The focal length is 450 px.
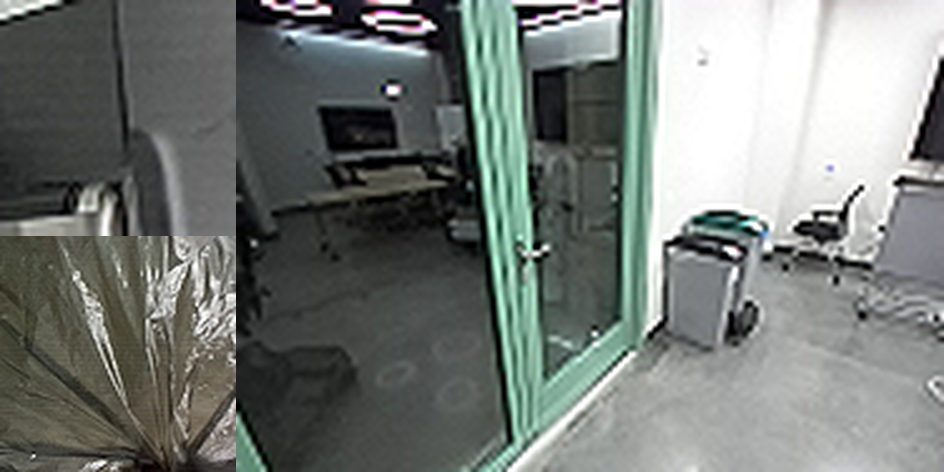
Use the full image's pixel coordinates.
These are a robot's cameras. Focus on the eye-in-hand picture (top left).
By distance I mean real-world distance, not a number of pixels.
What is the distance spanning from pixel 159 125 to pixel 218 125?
5.4 cm

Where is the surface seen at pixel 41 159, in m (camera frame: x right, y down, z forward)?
(-0.088, 0.048, 0.506)

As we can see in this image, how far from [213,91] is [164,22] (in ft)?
0.28

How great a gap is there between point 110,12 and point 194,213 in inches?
9.38

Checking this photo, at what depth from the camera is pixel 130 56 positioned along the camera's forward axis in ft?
1.52

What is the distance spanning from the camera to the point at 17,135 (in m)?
0.52

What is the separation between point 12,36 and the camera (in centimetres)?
55.0

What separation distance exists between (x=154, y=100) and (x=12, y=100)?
0.18 metres

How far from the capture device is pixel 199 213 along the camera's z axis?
1.316ft

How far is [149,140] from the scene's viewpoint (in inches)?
16.72

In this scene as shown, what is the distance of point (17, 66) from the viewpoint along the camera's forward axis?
1.768 ft

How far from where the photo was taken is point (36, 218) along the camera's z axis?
30.4 cm

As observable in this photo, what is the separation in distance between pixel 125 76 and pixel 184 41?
2.61 inches

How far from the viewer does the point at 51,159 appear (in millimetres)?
502

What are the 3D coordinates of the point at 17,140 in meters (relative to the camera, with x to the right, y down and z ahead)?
(-0.120, 0.026, 0.520)

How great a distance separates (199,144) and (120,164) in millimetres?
77

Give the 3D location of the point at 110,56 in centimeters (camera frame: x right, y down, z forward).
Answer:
(-0.9, -6.7, 49.2)

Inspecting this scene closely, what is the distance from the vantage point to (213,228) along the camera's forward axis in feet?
1.32
